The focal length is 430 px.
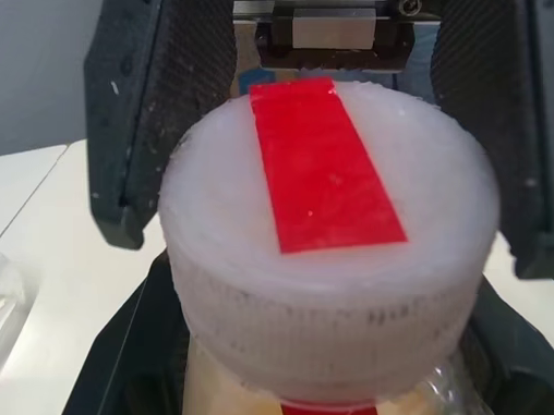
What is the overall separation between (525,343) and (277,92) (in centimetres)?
5.2

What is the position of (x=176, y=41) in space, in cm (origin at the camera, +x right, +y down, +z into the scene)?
(-1.4, -2.3, 6.0)

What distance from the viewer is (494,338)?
64mm

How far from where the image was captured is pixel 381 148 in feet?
0.190

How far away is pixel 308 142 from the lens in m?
0.058

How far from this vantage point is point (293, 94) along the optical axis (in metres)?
0.064

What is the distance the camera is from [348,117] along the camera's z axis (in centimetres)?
6.1

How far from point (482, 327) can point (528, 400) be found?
1.1 centimetres

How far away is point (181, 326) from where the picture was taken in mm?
65

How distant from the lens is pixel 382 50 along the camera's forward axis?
113mm

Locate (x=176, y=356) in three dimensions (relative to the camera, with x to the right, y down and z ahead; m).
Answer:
(-0.014, 0.021, 0.061)

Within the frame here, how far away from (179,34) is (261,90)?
14mm

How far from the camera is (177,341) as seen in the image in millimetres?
62

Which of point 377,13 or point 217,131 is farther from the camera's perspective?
point 377,13

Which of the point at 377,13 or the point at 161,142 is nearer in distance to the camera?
the point at 161,142

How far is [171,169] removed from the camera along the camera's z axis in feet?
0.193

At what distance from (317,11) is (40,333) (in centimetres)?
27.2

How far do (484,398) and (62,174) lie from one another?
1.720ft

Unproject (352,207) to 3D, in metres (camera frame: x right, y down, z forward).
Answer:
(0.009, 0.000, 0.053)

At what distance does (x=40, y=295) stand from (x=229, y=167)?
0.307 m

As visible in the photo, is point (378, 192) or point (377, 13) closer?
point (378, 192)
